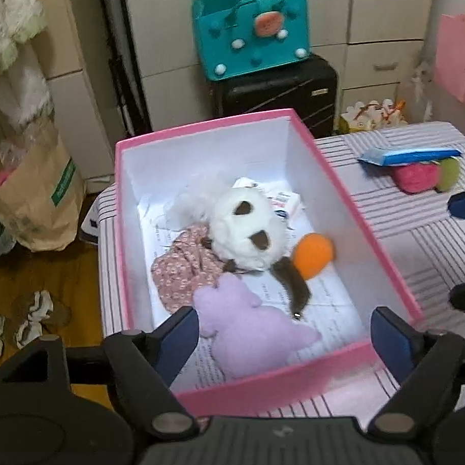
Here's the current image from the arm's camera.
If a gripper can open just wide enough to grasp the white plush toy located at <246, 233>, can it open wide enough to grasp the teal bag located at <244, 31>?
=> no
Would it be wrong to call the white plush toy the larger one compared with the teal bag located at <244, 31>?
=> yes
